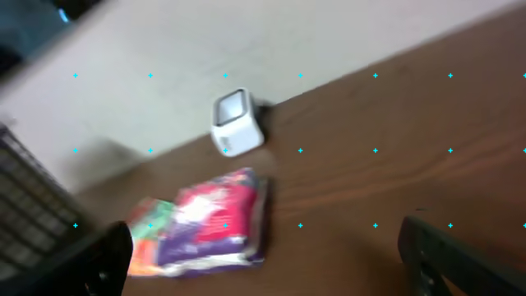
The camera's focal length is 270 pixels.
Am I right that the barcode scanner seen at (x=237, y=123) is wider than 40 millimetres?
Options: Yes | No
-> Yes
